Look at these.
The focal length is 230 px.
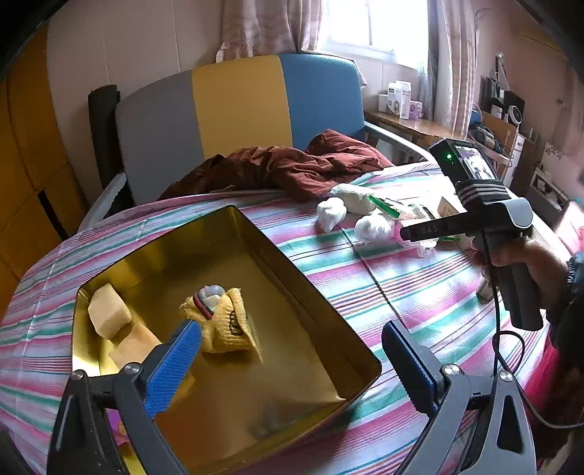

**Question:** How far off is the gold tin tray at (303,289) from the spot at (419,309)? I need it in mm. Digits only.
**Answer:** 142

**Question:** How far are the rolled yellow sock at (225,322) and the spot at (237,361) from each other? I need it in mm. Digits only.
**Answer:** 46

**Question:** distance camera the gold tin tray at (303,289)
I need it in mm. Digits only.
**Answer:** 213

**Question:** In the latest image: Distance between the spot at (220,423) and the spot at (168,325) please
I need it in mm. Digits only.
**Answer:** 130

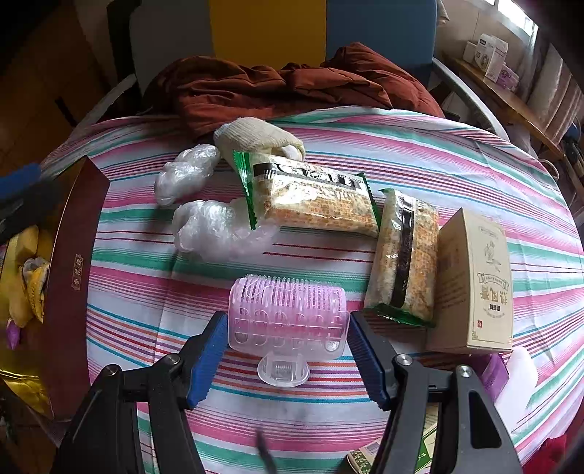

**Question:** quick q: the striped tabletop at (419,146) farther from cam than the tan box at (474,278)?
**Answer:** yes

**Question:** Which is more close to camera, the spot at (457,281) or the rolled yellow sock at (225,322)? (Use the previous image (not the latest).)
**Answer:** rolled yellow sock at (225,322)

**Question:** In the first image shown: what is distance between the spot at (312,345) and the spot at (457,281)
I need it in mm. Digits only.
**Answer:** 222

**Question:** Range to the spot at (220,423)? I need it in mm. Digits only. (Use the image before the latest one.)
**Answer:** 154

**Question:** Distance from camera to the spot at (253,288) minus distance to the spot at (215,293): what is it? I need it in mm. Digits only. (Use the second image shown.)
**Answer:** -30

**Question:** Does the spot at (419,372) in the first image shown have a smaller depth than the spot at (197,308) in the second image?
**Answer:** yes

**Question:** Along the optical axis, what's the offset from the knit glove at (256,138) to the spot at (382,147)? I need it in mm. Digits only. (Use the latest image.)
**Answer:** 50

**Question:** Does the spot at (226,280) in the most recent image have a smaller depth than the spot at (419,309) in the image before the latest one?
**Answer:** yes

